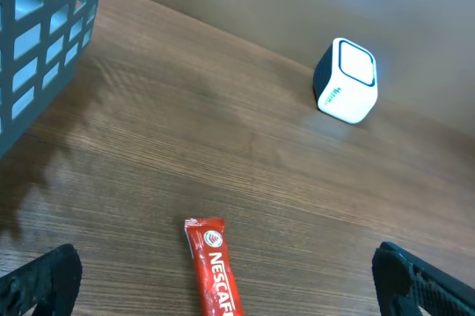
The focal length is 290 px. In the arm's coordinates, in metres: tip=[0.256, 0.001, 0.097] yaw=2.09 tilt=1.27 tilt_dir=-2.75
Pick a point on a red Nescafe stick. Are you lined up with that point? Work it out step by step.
Red Nescafe stick: pixel (221, 302)
Going straight down, the gripper lands: below the picture
Offset right in the picture ≈ 0.039 m
Offset up in the picture ≈ 0.022 m
Picture right, in the arm's axes = (cos(yaw), sin(yaw)) = (cos(2.09), sin(2.09)) = (-0.496, 0.868)
Picture up, in the arm's axes = (-sin(yaw), cos(yaw)) = (-0.868, -0.496)
Move = offset right × picture right + offset up × picture up = 0.039 × (-0.496, 0.868) + 0.022 × (-0.868, -0.496) = (-0.038, 0.023) m
Goal = tip + move = (0.256, 0.001) + (-0.038, 0.023) = (0.218, 0.024) m
Length of the move = √((-0.038)² + 0.023²) = 0.044 m
Lined up (within 0.02 m)? 0.044 ≥ 0.02, so no
